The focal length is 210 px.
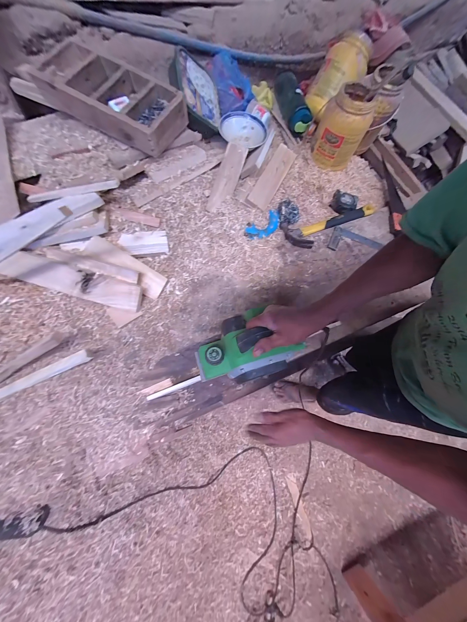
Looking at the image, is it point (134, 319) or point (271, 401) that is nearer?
point (134, 319)

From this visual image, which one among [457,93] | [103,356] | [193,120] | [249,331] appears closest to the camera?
[249,331]

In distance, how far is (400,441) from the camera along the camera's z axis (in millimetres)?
356

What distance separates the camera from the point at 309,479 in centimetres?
105.8

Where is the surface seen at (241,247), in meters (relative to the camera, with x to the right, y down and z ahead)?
(0.025, -0.204, 0.667)

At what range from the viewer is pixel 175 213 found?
2.179ft

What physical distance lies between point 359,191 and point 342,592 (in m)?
1.691

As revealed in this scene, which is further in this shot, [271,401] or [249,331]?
[271,401]

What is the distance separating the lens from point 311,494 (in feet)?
3.388

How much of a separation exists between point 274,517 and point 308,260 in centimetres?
119.3

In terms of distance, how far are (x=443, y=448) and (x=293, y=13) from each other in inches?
63.23

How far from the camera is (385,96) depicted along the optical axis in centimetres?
70.0

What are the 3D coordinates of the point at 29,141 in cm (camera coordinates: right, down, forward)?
(-59.7, -49.5, 60.6)

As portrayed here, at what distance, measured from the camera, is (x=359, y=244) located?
2.290 ft

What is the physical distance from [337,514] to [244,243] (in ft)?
4.441

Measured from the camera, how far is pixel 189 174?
671 millimetres

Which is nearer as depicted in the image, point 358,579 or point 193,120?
point 193,120

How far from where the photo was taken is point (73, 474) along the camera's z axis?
0.553 meters

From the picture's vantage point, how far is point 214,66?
2.432 feet

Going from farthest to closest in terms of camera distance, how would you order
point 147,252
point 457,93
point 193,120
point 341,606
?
point 457,93
point 341,606
point 193,120
point 147,252

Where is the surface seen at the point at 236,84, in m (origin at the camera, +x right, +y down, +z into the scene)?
(0.011, -0.828, 0.756)

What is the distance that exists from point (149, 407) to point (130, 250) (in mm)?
441

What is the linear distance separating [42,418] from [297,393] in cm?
110.4
